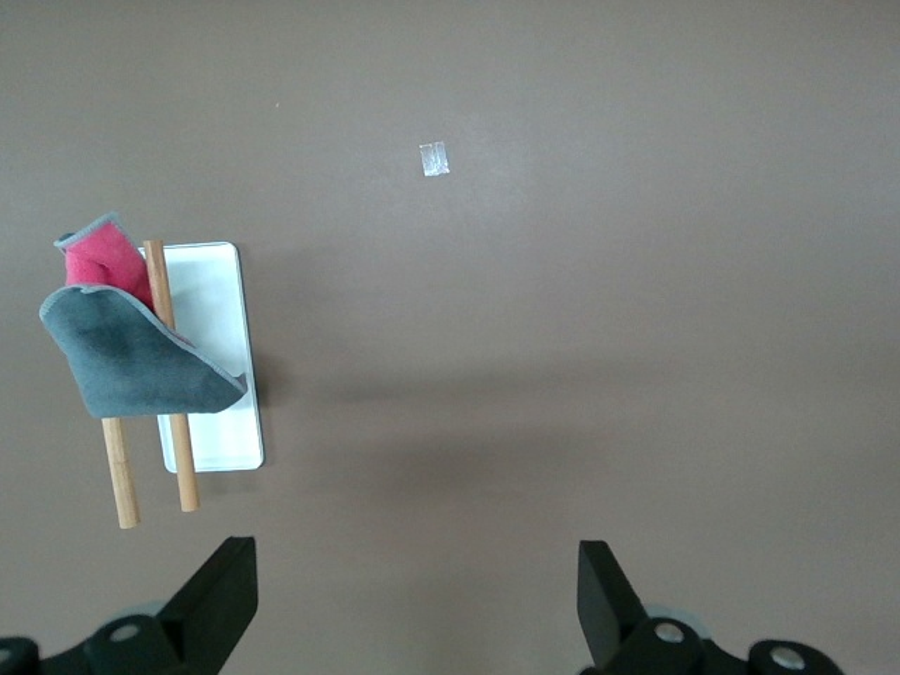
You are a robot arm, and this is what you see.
Query: For my lab report, what is the width of the grey cloth at [132, 366]?
[1] 18.2 cm
[2] 12.8 cm
[3] 25.8 cm
[4] 9.0 cm
Result: 4
Query: Depth reading at the grey cloth at [132, 366]?
[1] 82.9 cm
[2] 43.2 cm
Result: 2
Query: Figure out the length of the grey cloth at [132, 366].
[1] 19.8 cm
[2] 13.5 cm
Result: 2
